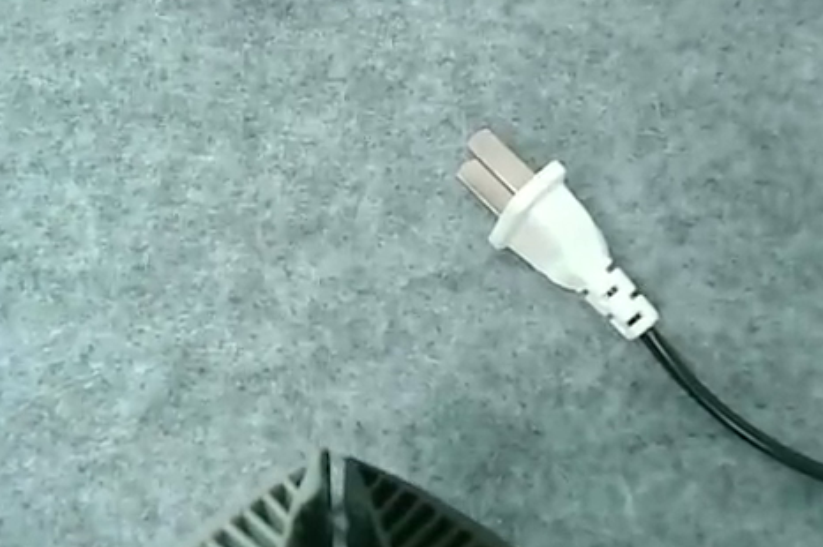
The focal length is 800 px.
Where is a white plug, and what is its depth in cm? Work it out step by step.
Position in the image: (544, 226)
Edge pixels: (480, 133), (594, 308)
Size in pixels = √((594 - 480)² + (308 - 133)²) = 209 px
Physical size ≈ 4.0 cm
Depth = focal length · physical size / size in pixels = 800 · 4.0 / 209 = 15.3 cm
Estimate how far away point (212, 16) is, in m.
0.184
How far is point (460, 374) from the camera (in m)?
0.160
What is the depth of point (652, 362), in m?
0.159
